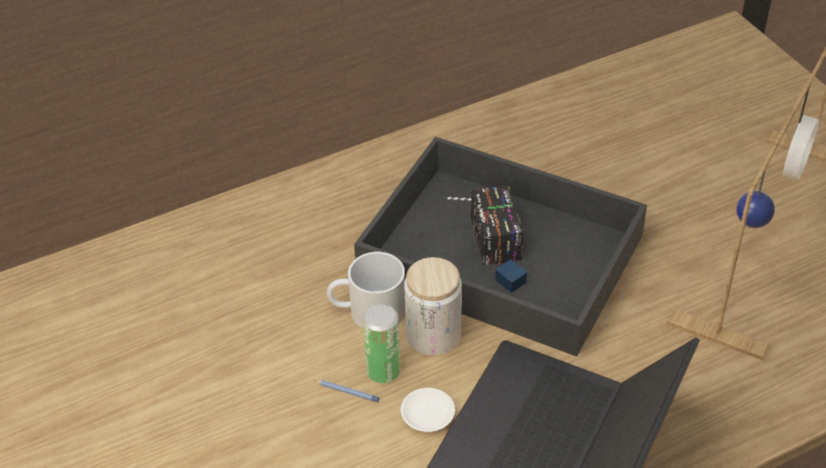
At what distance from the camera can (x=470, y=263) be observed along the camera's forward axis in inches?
85.72

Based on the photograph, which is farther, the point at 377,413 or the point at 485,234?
the point at 485,234

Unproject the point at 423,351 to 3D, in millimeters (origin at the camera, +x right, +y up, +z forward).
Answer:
(16, -186, 2033)

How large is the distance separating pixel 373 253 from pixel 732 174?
0.705m

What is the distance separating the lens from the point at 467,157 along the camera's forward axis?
2.284 meters

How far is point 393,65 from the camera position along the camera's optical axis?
12.928 ft

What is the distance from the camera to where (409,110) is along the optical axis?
3.789 meters

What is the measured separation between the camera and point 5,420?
196.7 cm

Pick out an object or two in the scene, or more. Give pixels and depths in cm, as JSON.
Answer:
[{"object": "can", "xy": [381, 343], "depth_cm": 193.1}, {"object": "jar", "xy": [432, 306], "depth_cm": 195.2}]

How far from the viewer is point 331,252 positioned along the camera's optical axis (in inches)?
86.88

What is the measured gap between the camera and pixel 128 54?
4.007m

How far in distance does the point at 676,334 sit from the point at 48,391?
99.8 centimetres

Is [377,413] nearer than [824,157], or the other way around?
[377,413]

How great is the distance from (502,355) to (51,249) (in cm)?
178.0

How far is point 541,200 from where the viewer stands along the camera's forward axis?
7.437 ft

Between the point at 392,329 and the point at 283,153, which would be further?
the point at 283,153

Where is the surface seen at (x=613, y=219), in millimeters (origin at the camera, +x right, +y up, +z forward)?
(345, 24, 2215)

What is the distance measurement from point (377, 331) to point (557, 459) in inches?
12.77
